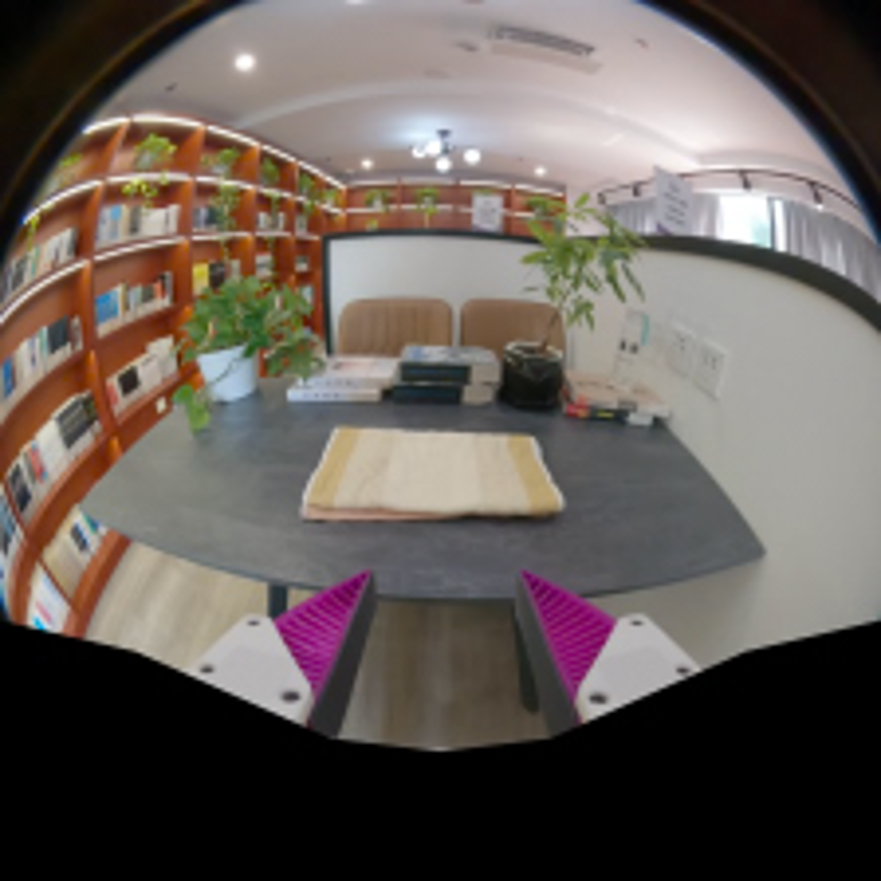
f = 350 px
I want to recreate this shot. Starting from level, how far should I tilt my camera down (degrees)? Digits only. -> 31
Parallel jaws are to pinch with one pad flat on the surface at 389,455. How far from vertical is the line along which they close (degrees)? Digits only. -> 2
